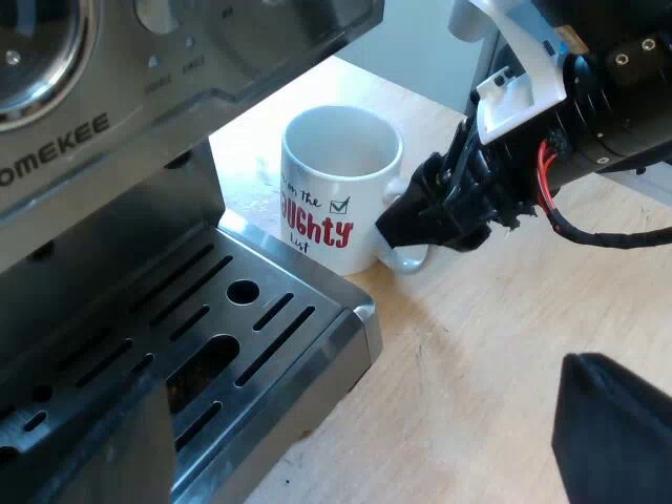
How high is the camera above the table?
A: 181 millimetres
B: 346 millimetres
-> B
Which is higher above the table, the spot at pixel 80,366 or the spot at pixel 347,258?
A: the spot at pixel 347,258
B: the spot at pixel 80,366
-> B
